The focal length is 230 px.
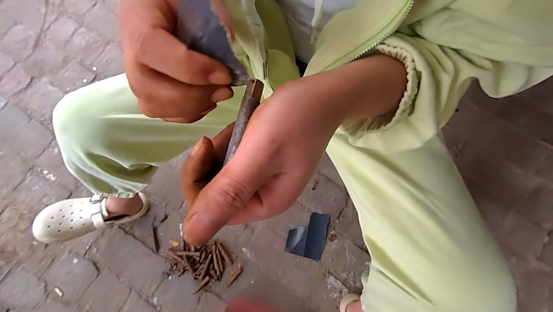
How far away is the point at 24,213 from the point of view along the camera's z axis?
29.77 inches

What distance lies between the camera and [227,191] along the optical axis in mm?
114

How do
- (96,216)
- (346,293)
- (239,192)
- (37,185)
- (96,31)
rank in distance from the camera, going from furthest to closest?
(96,31) → (37,185) → (346,293) → (96,216) → (239,192)

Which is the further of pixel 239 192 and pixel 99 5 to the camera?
pixel 99 5

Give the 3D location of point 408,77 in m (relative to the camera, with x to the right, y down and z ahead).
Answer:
(0.104, -0.062, 0.183)

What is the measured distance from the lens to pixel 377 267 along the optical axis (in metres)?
0.36

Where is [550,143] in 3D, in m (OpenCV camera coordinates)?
(0.933, -0.042, 0.792)

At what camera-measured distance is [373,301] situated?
44.3 centimetres

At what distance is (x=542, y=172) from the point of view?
2.529 feet

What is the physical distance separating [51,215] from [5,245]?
0.35 metres

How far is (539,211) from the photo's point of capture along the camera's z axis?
76.2 cm

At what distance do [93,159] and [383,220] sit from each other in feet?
1.47

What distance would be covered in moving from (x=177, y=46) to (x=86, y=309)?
92.4cm

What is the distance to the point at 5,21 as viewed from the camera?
0.90 m

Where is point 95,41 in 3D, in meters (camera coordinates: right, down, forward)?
(-0.689, -0.435, 0.887)

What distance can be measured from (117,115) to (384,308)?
535 millimetres

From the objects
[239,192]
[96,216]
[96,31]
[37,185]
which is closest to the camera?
[239,192]

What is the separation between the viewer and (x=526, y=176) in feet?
2.56

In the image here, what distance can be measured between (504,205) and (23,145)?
1.62 metres

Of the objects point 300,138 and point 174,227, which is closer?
point 300,138

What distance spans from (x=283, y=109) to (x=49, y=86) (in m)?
1.12

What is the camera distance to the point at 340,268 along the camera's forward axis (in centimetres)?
71.3

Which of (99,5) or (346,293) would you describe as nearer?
(346,293)
